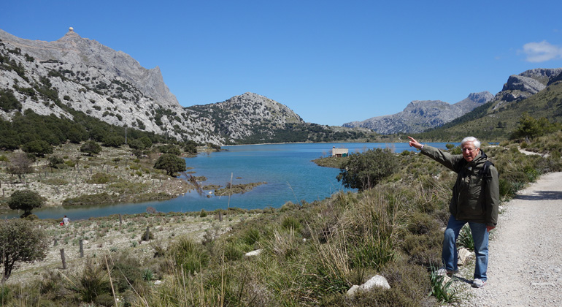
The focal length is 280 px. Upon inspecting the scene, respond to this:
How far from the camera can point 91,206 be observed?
38.1 metres

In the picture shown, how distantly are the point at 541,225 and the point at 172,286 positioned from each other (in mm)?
7289

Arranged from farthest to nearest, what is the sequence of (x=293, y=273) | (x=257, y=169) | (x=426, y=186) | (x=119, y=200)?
(x=257, y=169) → (x=119, y=200) → (x=426, y=186) → (x=293, y=273)

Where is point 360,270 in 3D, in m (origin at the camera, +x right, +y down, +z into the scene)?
(1.07, 1.57, 3.82)

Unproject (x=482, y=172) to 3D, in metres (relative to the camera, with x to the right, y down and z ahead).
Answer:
(2.55, 0.24, 3.57)

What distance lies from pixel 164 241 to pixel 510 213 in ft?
56.6

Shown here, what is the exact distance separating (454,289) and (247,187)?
4507 centimetres

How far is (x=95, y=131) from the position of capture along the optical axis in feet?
245

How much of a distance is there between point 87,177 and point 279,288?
169ft

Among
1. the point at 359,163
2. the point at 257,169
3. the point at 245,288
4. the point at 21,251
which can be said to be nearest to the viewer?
the point at 245,288

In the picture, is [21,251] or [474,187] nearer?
[474,187]

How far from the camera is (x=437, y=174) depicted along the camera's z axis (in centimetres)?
1819

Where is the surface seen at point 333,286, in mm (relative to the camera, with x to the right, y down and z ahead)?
(695, 1740, 3713)

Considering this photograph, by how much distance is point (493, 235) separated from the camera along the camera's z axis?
5.64 m

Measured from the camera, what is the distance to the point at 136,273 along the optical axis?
8727 millimetres

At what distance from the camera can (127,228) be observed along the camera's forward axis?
925 inches

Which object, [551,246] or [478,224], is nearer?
[478,224]

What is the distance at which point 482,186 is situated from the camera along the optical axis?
3.59 meters

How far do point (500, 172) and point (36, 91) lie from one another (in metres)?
105

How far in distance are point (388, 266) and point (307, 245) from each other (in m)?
2.35

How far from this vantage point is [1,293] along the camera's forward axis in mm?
7645

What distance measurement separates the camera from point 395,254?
14.5ft

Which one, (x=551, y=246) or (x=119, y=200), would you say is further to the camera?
(x=119, y=200)
